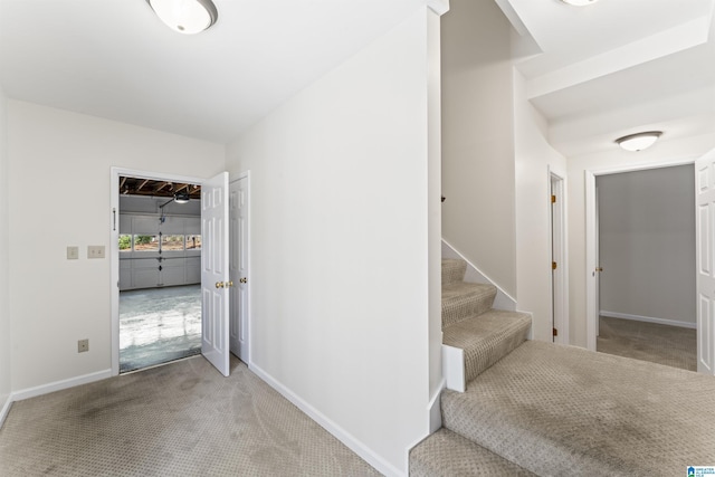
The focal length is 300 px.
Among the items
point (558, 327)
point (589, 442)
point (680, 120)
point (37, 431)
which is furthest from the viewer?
point (558, 327)

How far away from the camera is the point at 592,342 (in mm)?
3629

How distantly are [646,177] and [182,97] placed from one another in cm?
662

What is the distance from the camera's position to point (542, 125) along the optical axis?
9.59 ft

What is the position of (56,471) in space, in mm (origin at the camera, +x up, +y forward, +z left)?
(-1350, 1729, 1741)

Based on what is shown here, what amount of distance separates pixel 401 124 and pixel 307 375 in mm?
1908

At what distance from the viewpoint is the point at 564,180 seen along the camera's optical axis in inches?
143

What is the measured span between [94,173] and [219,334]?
1970 mm

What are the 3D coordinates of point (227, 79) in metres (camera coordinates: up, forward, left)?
(1.18, 2.22, 0.97)

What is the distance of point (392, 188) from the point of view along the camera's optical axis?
5.47 feet

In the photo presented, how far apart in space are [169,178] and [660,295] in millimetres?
7301

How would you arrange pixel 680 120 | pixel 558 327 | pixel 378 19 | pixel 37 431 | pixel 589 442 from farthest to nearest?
pixel 558 327, pixel 680 120, pixel 37 431, pixel 378 19, pixel 589 442

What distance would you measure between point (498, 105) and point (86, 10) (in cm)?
275

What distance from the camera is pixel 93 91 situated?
2371 mm

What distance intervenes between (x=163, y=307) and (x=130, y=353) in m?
2.92

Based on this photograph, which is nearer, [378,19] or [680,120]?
[378,19]

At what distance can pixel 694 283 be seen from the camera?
4.48 metres

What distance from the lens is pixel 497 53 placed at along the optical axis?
8.36 ft

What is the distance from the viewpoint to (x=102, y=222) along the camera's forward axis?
292 cm

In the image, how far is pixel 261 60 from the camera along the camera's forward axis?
200cm

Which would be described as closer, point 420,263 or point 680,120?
point 420,263

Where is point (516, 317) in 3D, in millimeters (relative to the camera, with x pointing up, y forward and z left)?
(-601, 2266, -1206)

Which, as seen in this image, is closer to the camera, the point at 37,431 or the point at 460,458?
the point at 460,458
